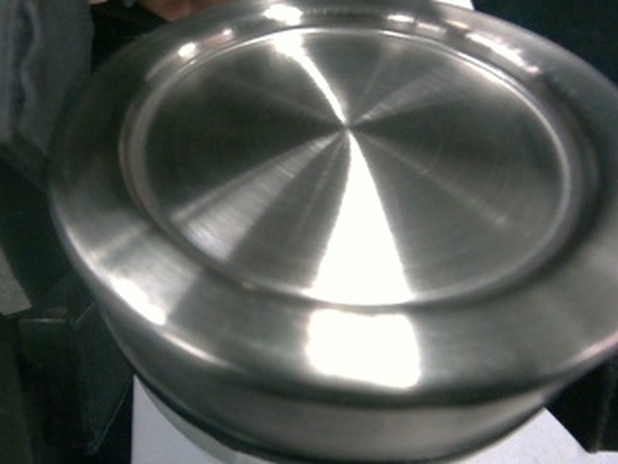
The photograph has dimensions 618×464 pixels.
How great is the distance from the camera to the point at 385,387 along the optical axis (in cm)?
4.6

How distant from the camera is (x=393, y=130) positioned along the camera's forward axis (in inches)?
2.81

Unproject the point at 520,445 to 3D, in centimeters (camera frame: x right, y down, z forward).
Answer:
(8.6, 8.7, 17.6)

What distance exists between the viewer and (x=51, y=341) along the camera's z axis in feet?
0.209

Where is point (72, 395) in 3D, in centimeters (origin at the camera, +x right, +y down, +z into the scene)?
(-4.0, 2.8, 6.9)

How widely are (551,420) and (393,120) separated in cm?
17.1

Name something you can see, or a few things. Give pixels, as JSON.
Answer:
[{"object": "lid", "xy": [354, 184]}]

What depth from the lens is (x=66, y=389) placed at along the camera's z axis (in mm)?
68

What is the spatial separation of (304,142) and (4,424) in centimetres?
5.7

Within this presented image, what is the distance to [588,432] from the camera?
8.2 centimetres

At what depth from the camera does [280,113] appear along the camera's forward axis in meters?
0.072

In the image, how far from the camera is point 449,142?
0.070 m

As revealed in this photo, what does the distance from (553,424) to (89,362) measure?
7.41 inches

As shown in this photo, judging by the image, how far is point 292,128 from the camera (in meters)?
0.070
